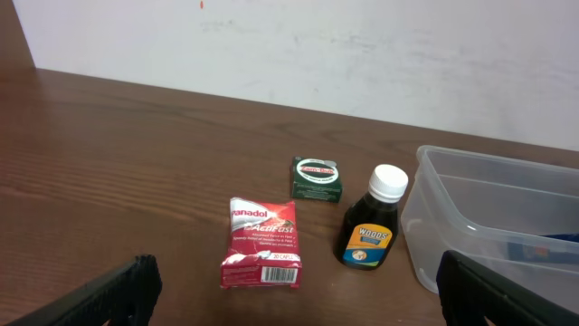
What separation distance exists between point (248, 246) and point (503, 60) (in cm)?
57.0

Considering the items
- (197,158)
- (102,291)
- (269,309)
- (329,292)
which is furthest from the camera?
(197,158)

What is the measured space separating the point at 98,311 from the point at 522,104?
28.84 inches

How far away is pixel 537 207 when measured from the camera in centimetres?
35.8

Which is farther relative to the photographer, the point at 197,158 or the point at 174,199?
the point at 197,158

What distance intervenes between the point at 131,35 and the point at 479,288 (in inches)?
25.84

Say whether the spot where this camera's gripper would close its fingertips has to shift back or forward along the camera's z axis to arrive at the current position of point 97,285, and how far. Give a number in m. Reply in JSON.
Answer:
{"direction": "back", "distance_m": 0.025}

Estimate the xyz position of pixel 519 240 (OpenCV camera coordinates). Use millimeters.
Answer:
(178, 60, 228)

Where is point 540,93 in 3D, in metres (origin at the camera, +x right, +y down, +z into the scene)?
(0.482, -0.135, 0.564)

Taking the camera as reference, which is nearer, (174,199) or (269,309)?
(269,309)

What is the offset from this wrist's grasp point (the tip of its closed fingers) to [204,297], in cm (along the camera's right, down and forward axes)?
(-7.5, 8.1, 15.6)

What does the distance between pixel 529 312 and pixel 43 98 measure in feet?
2.208

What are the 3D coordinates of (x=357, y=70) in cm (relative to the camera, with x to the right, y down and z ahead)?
(12.5, -17.7, 55.9)

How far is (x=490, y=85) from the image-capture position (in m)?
0.560

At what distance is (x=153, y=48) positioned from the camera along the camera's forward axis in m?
0.564

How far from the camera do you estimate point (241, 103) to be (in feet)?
1.953

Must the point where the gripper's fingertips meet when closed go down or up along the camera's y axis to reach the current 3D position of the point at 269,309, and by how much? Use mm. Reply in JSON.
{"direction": "down", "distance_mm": 91}

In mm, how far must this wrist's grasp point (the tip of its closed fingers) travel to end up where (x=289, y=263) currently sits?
165

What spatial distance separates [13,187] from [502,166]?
0.551m

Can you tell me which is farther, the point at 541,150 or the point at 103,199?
the point at 541,150

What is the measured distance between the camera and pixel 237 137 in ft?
1.583

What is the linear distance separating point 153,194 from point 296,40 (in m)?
0.365

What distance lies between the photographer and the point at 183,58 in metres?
0.571

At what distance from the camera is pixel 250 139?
1.583ft

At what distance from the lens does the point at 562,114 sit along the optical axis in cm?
58.6

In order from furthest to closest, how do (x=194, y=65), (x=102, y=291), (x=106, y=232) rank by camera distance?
(x=194, y=65)
(x=106, y=232)
(x=102, y=291)

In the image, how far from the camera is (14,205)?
1.003 ft
